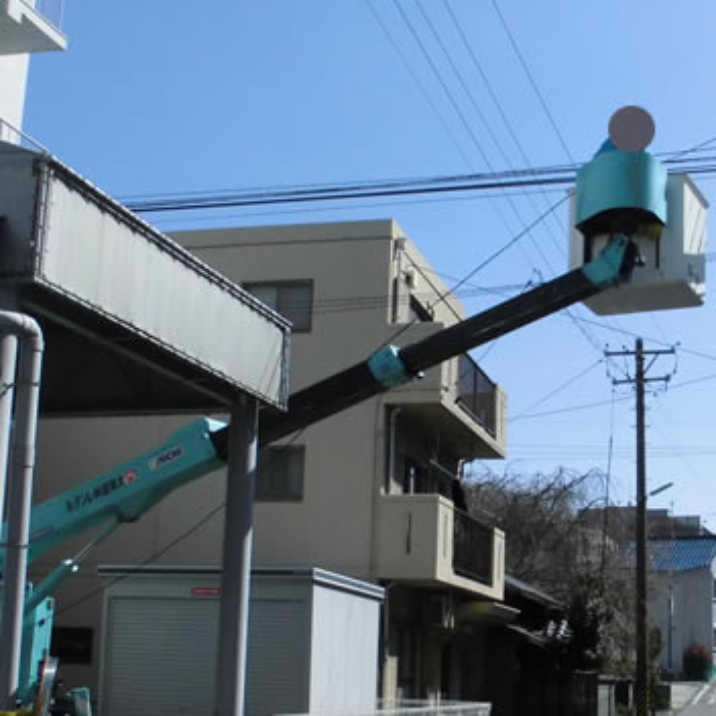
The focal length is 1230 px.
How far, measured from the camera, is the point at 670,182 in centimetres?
861

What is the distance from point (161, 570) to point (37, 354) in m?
11.1

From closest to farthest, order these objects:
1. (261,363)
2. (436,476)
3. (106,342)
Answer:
1. (106,342)
2. (261,363)
3. (436,476)

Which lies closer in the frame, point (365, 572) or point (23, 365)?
point (23, 365)

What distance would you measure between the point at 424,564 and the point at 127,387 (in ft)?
38.7

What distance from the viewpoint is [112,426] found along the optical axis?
23.1 metres

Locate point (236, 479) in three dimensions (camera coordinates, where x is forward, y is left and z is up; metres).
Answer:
(9.96, 0.97, -0.98)

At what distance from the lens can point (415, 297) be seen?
2453 cm

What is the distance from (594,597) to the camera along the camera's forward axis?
3333 cm

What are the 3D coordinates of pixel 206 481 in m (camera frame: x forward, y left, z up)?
(22.76, 2.78, -2.27)

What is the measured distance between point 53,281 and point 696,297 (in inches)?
167

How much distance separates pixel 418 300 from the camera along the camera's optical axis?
2470 cm

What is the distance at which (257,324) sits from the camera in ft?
33.1

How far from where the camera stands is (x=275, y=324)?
10461 millimetres

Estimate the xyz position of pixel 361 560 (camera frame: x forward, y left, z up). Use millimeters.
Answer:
(21942, -54, -3624)

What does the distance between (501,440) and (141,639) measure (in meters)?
12.9

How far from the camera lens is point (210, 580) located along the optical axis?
17554mm

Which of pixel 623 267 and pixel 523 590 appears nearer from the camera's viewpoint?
pixel 623 267

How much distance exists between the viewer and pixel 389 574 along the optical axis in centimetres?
2179

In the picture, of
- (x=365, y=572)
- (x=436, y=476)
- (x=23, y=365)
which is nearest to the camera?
(x=23, y=365)

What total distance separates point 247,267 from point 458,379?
15.9 feet

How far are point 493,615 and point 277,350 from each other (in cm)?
1922
